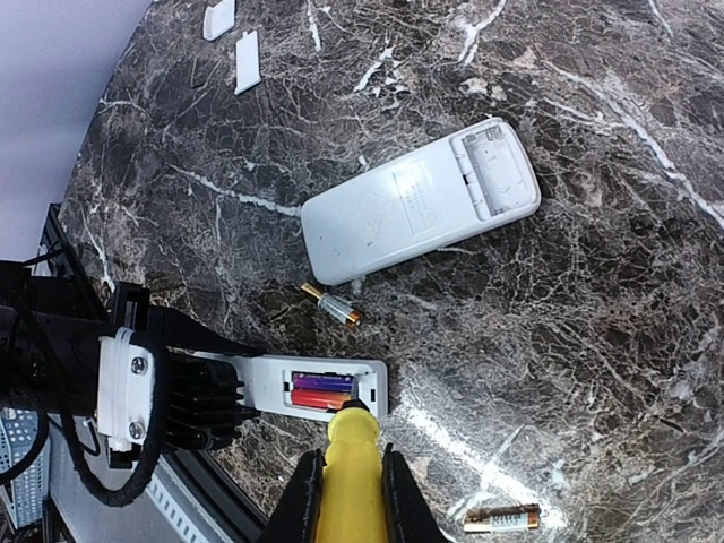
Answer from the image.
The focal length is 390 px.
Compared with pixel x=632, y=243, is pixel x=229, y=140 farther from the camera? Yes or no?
Yes.
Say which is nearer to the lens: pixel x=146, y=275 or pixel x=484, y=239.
Pixel x=484, y=239.
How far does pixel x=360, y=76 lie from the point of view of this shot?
Around 237 millimeters.
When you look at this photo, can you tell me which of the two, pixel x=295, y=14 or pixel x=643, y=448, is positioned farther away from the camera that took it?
Pixel x=295, y=14.
